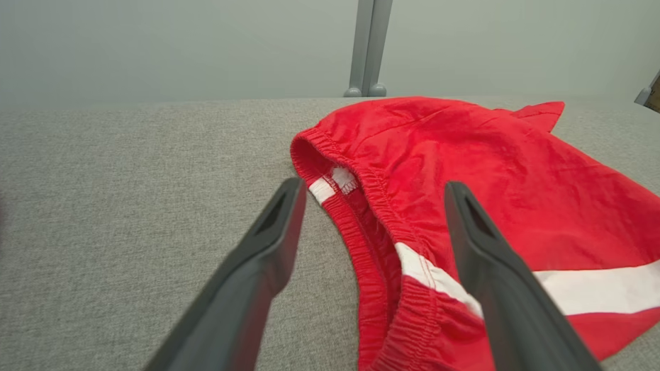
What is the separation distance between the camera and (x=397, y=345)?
0.140 meters

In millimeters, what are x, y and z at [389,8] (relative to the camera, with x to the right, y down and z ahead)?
(106, -320, 603)

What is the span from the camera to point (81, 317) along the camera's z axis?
174 millimetres

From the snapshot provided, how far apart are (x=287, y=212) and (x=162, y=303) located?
4.91 inches

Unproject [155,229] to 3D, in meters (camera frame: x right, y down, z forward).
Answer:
(-0.103, 0.026, 0.216)

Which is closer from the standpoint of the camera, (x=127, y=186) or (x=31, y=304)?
(x=31, y=304)

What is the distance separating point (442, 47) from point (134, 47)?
0.548 metres

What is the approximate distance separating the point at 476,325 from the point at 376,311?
0.161 ft

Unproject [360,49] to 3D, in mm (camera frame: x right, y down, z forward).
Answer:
(57, -256, 640)

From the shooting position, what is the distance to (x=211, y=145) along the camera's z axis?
28.8 cm

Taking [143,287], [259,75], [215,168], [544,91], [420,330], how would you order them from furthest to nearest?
[544,91] → [259,75] → [215,168] → [143,287] → [420,330]

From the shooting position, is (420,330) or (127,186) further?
(127,186)

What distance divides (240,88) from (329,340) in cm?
52.7

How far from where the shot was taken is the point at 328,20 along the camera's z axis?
581 mm

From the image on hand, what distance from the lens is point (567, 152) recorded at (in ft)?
0.826

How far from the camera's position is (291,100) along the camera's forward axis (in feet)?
1.235

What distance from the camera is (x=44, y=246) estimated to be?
7.95 inches

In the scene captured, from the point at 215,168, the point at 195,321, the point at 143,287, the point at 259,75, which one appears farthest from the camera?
the point at 259,75

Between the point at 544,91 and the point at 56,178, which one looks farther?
the point at 544,91

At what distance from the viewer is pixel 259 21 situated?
0.550m

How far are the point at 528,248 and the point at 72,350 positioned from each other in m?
0.247

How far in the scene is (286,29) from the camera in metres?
0.571

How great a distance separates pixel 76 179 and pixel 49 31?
367mm
